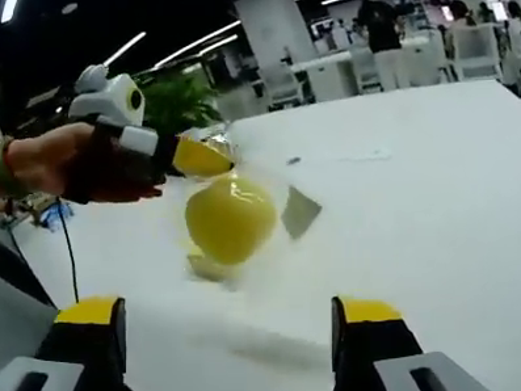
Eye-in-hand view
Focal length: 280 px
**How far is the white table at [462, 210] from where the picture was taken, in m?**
Around 0.294 m.

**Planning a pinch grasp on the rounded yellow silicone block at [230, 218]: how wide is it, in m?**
Around 0.080 m.

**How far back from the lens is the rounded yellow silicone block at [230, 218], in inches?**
Around 9.4 in.

